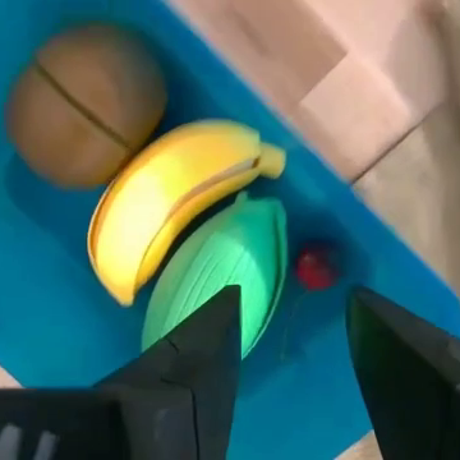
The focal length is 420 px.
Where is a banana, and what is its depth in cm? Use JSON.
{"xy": [205, 160], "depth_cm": 15.7}
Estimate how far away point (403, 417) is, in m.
0.074
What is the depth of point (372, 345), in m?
0.086
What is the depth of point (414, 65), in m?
0.179
